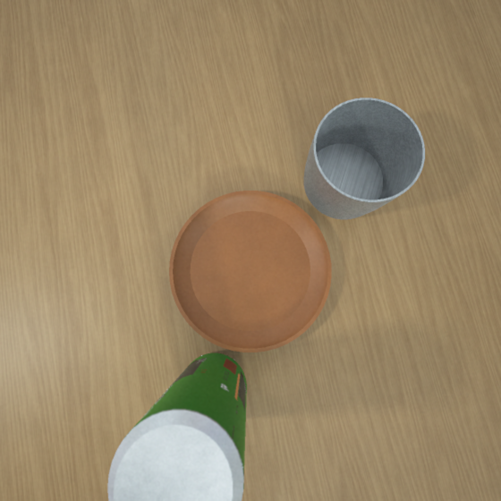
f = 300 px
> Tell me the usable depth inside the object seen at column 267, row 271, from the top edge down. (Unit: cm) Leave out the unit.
0.9
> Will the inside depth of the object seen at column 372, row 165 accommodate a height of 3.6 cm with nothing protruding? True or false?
true
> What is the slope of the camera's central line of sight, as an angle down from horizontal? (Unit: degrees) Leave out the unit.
81
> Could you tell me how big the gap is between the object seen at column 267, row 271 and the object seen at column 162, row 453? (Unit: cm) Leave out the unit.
0.6
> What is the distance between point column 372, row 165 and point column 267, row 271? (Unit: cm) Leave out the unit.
13.3
